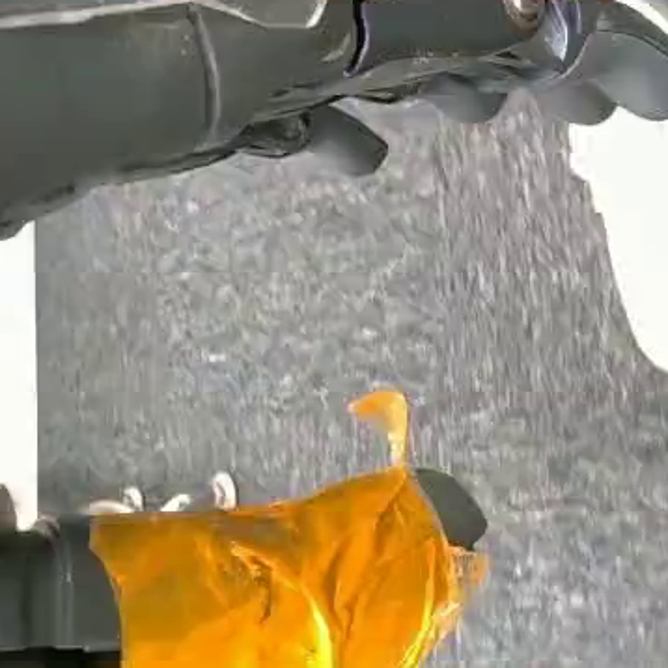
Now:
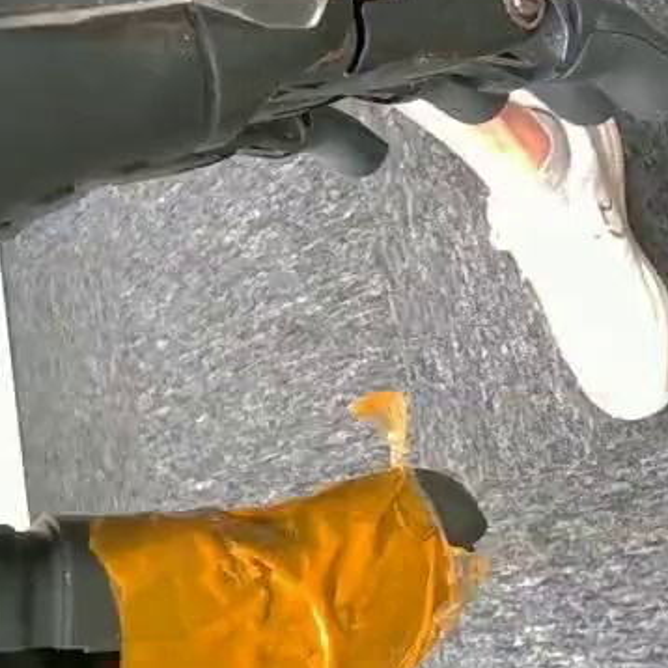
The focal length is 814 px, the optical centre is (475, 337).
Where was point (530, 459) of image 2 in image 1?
[562, 393]
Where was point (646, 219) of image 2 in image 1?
out of view
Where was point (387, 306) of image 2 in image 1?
[435, 208]
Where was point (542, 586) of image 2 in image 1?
[552, 522]
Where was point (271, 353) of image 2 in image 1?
[306, 237]
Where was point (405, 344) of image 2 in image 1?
[449, 251]
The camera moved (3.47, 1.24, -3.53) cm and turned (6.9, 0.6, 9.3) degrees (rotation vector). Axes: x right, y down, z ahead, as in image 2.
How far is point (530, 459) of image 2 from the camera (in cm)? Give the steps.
Same point in image 1: (562, 393)
Lens distortion: small
Without the rotation = (562, 393) rotated by (-6.9, -0.6, -9.3) degrees = (571, 478)
Parallax in x = 571 - 530 = 41 px
Pixels from centre = 571 - 475 = 96 px
Depth = (focal length × move right - pixels from centre × move ahead) / parallax = (814 × 3.47 - 96 × (-3.53)) / 41 = (2824.58 - (-338.88)) / 41 = 3163.46 / 41 = 77.2 cm
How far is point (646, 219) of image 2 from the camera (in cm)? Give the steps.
Same point in image 1: out of view, so can't triangulate
Depth ≈ 69.6 cm
